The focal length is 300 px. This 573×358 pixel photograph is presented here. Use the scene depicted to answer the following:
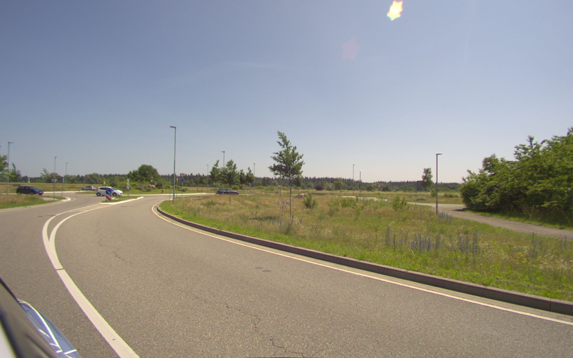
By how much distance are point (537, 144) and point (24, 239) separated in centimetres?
3321

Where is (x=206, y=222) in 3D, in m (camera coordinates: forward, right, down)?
(14.67, -3.73, 2.12)

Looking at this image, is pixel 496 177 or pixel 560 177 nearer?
pixel 560 177

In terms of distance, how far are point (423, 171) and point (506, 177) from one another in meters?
30.0

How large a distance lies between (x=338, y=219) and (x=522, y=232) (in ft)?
30.7

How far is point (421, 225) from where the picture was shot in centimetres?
1584

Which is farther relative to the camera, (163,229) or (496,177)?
(496,177)

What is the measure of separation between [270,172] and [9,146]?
4849cm

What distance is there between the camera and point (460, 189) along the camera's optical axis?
3468 cm

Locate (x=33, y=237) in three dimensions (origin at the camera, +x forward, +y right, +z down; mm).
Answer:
(9158, -7634, 1771)

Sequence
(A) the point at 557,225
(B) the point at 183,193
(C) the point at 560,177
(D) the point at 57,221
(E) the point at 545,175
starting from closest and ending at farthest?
(D) the point at 57,221
(A) the point at 557,225
(C) the point at 560,177
(E) the point at 545,175
(B) the point at 183,193

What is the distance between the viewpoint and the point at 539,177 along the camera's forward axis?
23.0 meters

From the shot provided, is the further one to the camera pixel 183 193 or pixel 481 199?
pixel 183 193

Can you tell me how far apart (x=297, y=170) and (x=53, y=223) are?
12.6m

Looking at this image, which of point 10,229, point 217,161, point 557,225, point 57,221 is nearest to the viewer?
point 10,229

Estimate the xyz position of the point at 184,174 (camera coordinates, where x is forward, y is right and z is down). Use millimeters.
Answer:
(48550, -15877, -538)

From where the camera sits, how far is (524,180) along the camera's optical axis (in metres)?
28.1

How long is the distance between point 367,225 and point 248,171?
39.1 meters

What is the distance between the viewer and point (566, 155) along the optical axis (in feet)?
74.0

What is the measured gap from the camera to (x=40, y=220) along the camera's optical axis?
47.7 feet

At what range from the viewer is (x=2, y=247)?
753 cm

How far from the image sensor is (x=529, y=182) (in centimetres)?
2357

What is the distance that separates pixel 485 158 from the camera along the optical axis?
3628 centimetres
